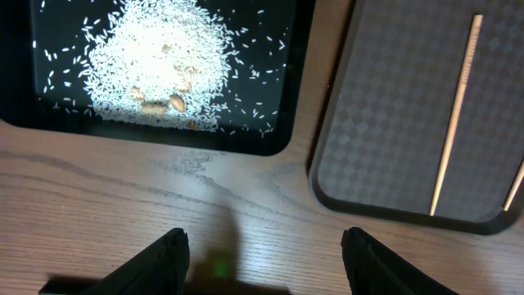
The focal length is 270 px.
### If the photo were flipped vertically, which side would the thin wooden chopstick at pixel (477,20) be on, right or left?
right

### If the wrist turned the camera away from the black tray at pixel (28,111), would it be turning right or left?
right

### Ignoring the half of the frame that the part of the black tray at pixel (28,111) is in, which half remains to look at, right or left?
right

